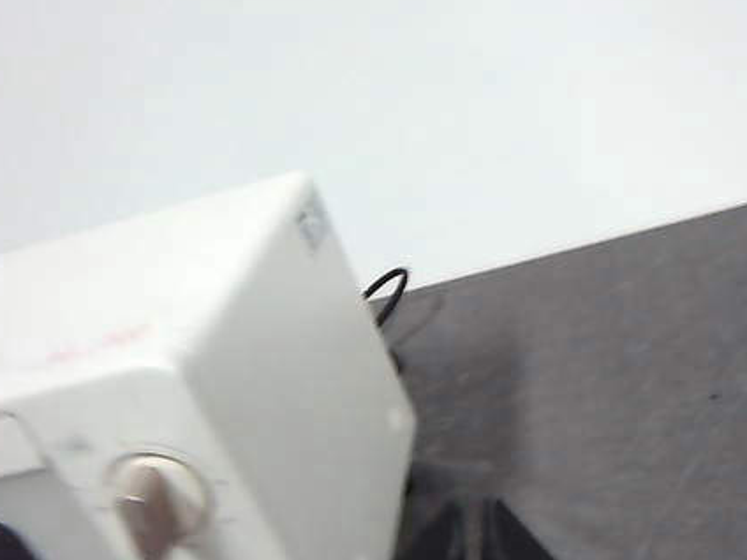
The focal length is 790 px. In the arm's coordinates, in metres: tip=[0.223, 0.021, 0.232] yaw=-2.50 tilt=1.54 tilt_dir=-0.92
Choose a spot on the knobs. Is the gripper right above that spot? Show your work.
Knobs: at (161, 506)
Spot straight below the gripper: below the image
Offset right in the image ≈ -0.130 m
Offset up in the image ≈ 0.131 m
Image right, in the arm's axes = (cos(yaw), sin(yaw)) = (cos(-2.50), sin(-2.50)) = (-0.801, -0.598)
Image up, in the arm's axes = (-sin(yaw), cos(yaw)) = (0.598, -0.801)
Move = offset right * image right + offset up * image up = -0.130 * (-0.801, -0.598) + 0.131 * (0.598, -0.801) = (0.182, -0.027) m
Target = tip + move = (0.223, 0.021) + (0.182, -0.027) = (0.405, -0.006) m
Length of the move = sqrt(0.182^2 + (-0.027)^2) = 0.184 m
Lined up (within 0.02 m)? 0.184 >= 0.02, so no
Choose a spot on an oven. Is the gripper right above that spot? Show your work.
Oven: at (157, 446)
Spot straight below the gripper: below the image
Offset right in the image ≈ -0.124 m
Offset up in the image ≈ 0.138 m
Image right, in the arm's axes = (cos(yaw), sin(yaw)) = (cos(-2.50), sin(-2.50)) = (-0.801, -0.598)
Image up, in the arm's axes = (-sin(yaw), cos(yaw)) = (0.598, -0.801)
Move = offset right * image right + offset up * image up = -0.124 * (-0.801, -0.598) + 0.138 * (0.598, -0.801) = (0.182, -0.036) m
Target = tip + move = (0.223, 0.021) + (0.182, -0.036) = (0.405, -0.015) m
Length of the move = sqrt(0.182^2 + (-0.036)^2) = 0.186 m
Lined up (within 0.02 m)? 0.186 >= 0.02, so no
